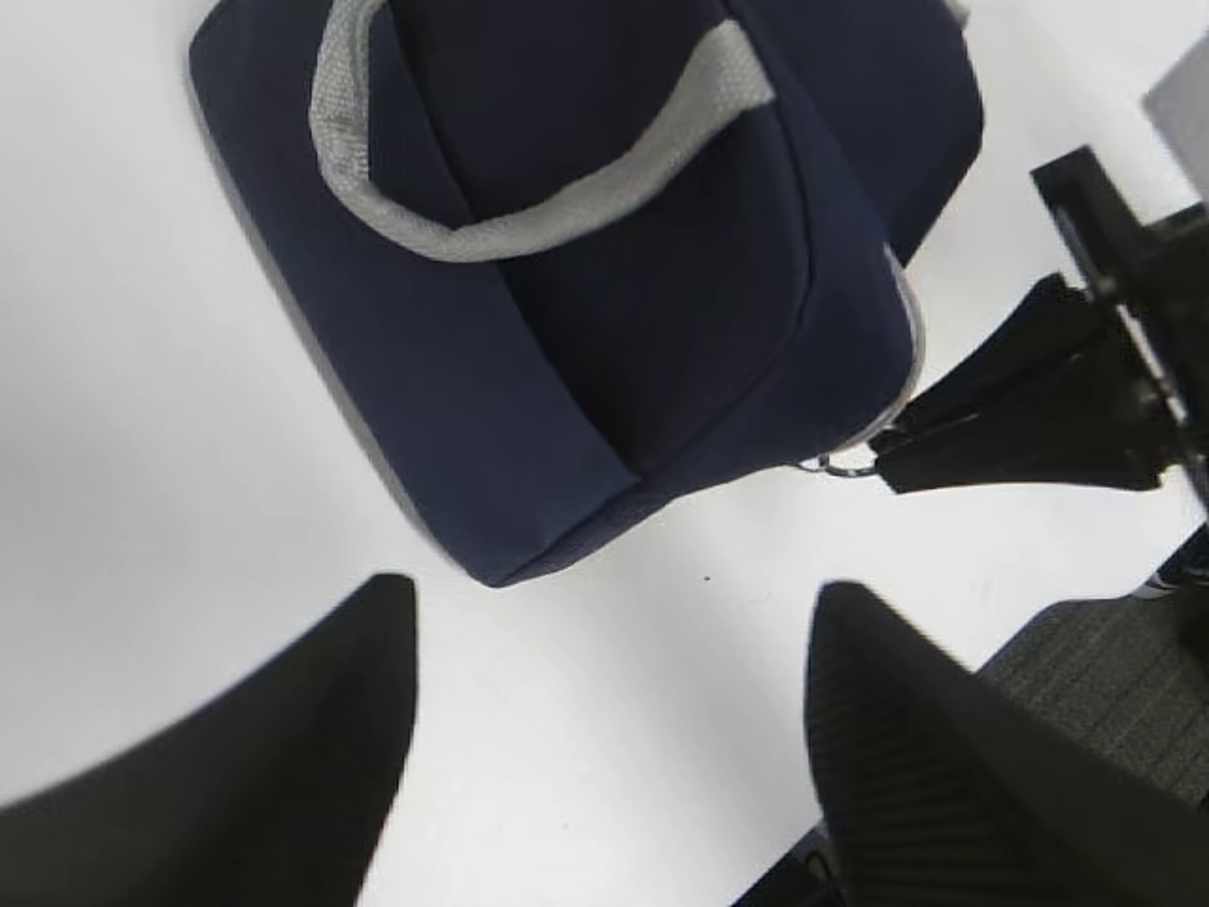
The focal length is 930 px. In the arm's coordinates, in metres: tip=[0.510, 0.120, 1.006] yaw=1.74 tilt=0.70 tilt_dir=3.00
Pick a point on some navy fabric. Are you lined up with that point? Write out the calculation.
Navy fabric: pixel (715, 339)
Spot straight below the gripper: (451, 689)
Offset right in the image ≈ 0.044 m
Offset up in the image ≈ 0.081 m
Image right, in the arm's axes = (cos(yaw), sin(yaw)) = (cos(1.74), sin(1.74)) = (-0.168, 0.986)
Image up, in the arm's axes = (-sin(yaw), cos(yaw)) = (-0.986, -0.168)
Move = offset right · image right + offset up · image up = 0.044 · (-0.168, 0.986) + 0.081 · (-0.986, -0.168) = (-0.087, 0.030) m
Target = tip + move = (0.510, 0.120) + (-0.087, 0.030) = (0.423, 0.150) m
Length of the move = √((-0.087)² + 0.030²) = 0.092 m
Lined up (within 0.02 m)? 0.092 ≥ 0.02, so no
